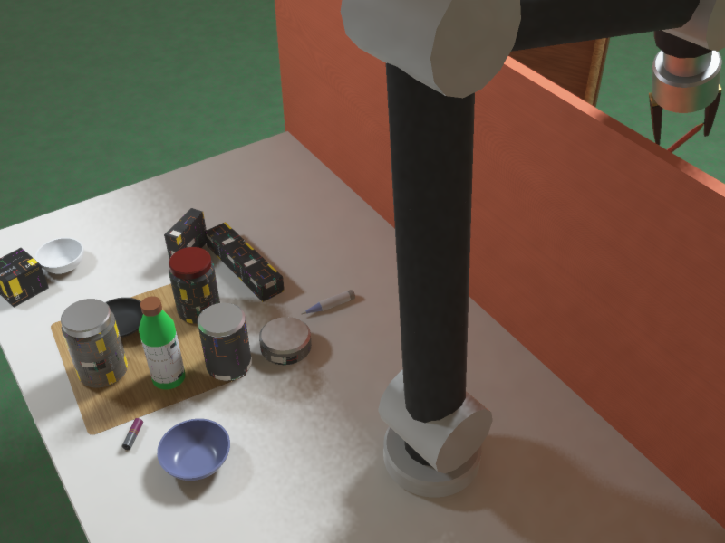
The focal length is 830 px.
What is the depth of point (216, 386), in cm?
132.2
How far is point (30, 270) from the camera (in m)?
1.450
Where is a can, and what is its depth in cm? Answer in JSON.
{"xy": [285, 340], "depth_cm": 134.9}
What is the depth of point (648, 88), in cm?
360.7
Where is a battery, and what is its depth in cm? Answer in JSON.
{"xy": [132, 433], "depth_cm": 123.8}
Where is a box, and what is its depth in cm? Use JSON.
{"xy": [21, 277], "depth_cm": 144.3}
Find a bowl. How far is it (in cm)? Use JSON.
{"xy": [194, 449], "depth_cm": 122.8}
